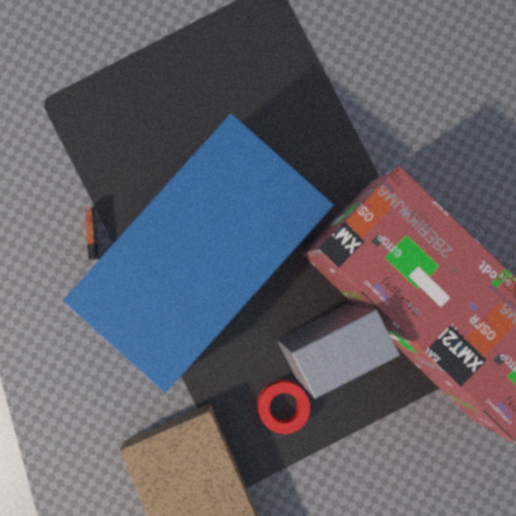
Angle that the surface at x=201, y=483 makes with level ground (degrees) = 0
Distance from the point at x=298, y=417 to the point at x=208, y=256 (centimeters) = 20.3
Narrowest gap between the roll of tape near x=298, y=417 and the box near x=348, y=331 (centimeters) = 0.6
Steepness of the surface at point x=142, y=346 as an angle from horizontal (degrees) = 0
